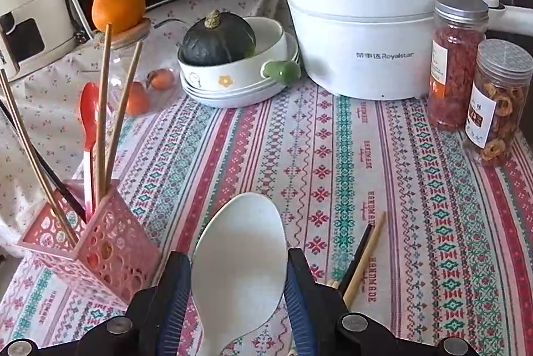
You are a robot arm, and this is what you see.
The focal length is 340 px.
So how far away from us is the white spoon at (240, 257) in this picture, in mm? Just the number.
118

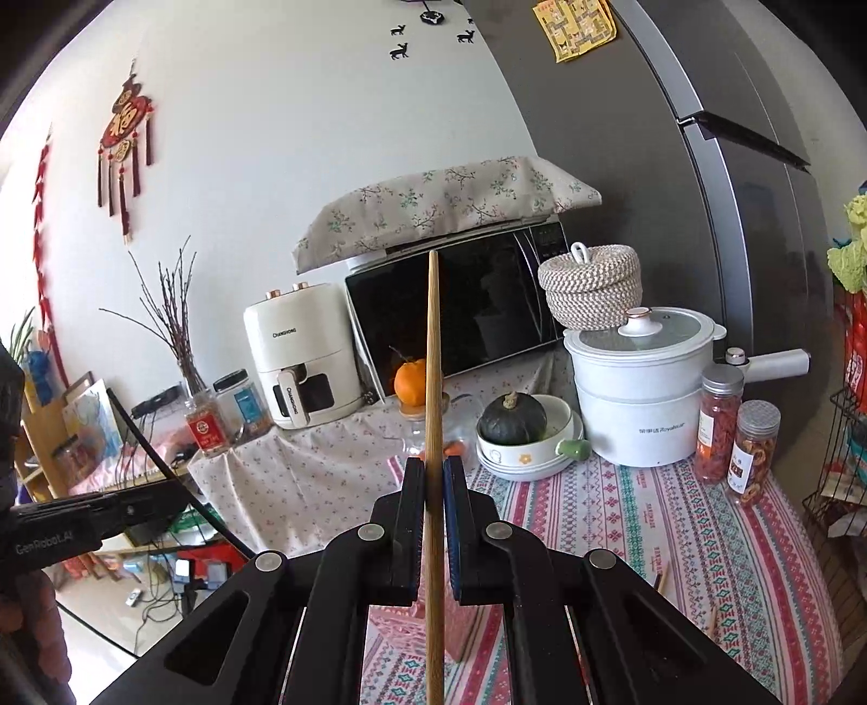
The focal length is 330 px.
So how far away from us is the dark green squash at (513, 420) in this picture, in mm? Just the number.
458

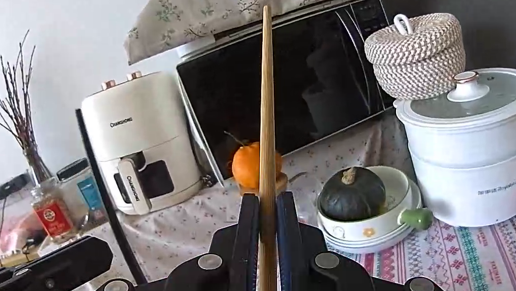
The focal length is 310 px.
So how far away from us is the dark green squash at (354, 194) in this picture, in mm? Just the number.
412

